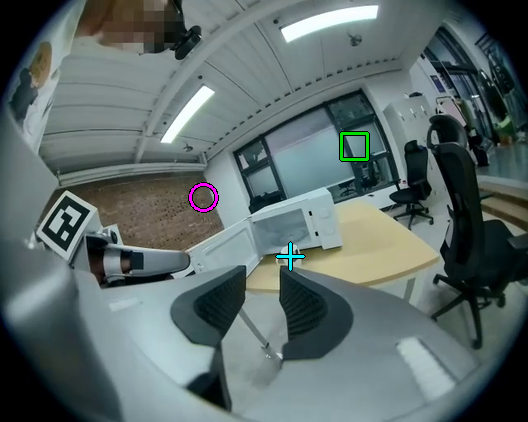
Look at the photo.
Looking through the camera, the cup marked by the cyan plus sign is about 1.5 ft away.
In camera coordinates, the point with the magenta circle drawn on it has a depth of 11.2 ft.
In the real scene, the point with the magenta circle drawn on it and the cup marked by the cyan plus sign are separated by 11.5 ft, point to point.
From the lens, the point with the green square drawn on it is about 7.0 ft away.
